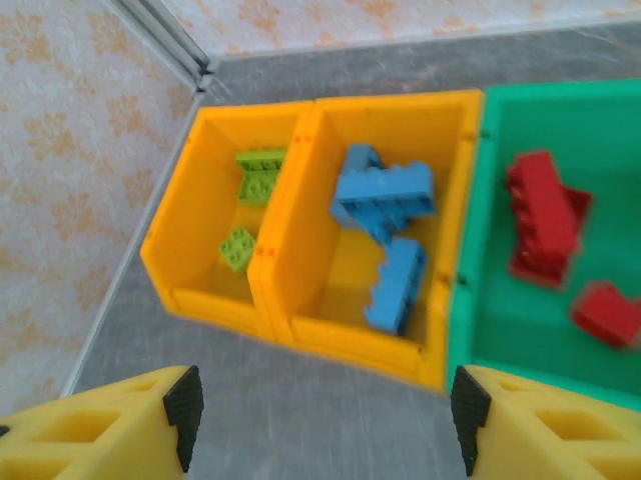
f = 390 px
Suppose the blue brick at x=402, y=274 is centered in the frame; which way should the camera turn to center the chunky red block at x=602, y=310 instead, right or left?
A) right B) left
A
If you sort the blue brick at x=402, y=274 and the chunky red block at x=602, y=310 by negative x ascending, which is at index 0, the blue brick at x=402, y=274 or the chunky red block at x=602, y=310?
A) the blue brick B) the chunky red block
B
